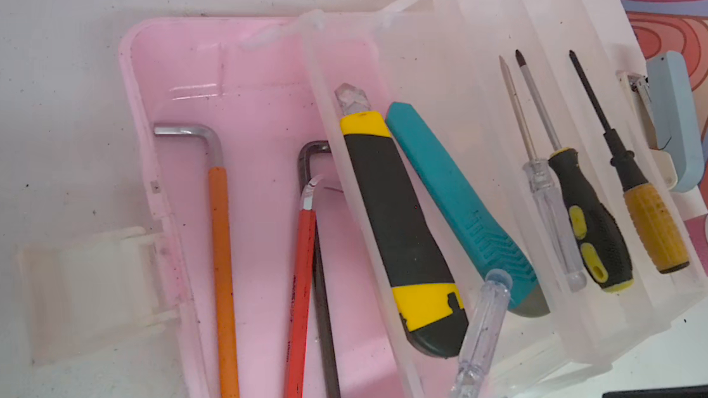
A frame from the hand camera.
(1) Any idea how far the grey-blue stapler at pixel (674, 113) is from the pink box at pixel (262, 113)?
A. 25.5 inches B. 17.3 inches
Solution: B. 17.3 inches
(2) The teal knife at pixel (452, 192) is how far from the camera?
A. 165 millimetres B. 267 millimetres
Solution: B. 267 millimetres
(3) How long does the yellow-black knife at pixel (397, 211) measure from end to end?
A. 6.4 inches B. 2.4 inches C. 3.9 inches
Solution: A. 6.4 inches
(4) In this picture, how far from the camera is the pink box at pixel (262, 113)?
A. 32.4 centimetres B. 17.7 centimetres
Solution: A. 32.4 centimetres
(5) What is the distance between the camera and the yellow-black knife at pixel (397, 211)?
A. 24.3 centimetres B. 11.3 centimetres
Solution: A. 24.3 centimetres
